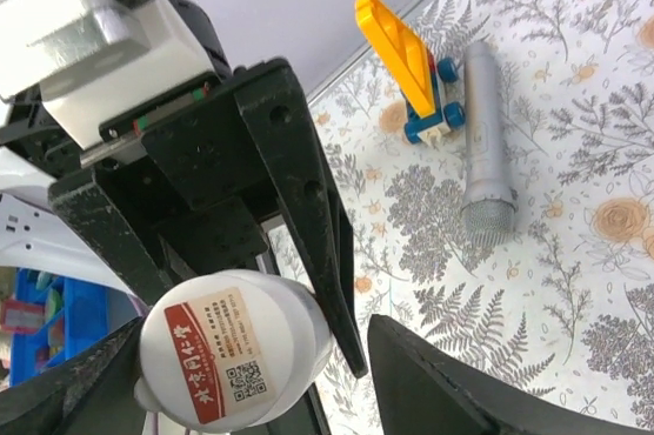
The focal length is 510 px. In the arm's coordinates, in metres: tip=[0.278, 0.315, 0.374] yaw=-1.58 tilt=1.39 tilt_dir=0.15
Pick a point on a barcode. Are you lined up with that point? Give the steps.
Barcode: pixel (244, 376)
Where the gripper would land if it went straight down: (262, 322)
Offset right in the picture ≈ 0.005 m (measured parallel to the ground, though from here the point appears left of the landing spot)
Offset up in the picture ≈ -0.019 m
Picture right, in the arm's axes = (cos(yaw), sin(yaw)) = (cos(-1.58), sin(-1.58)) = (-0.009, -1.000)
Picture up, in the arm's axes = (-sin(yaw), cos(yaw)) = (1.000, -0.009)
Move = offset right * picture right + offset up * picture up = 0.005 * (-0.009, -1.000) + (-0.019) * (1.000, -0.009) = (-0.019, -0.005) m
Goal = tip + move = (0.278, 0.315) + (-0.019, -0.005) = (0.259, 0.310) m
Length of the move = sqrt((-0.019)^2 + (-0.005)^2) = 0.01965 m
Lined up (within 0.02 m)? 0.01965 < 0.02, so yes
